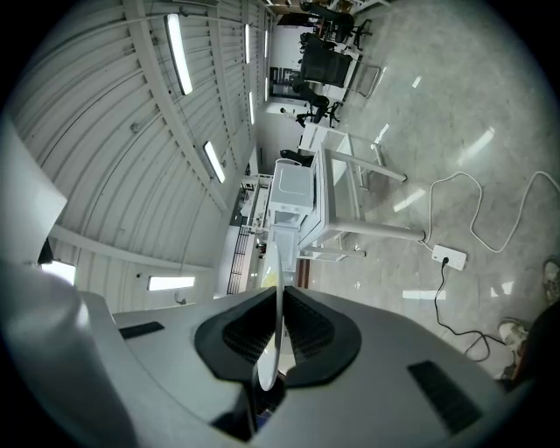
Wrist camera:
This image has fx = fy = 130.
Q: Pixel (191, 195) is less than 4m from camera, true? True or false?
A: true
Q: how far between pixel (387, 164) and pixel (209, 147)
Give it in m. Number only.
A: 2.91
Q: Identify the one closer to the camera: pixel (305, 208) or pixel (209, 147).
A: pixel (305, 208)
